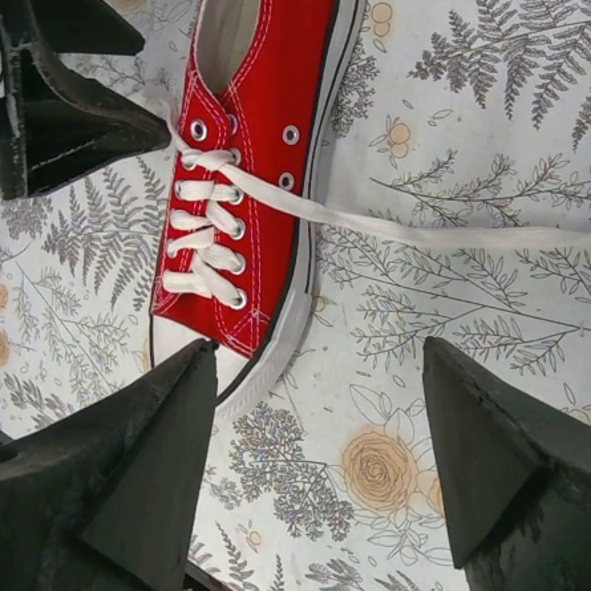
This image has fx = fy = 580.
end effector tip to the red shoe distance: 16 centimeters
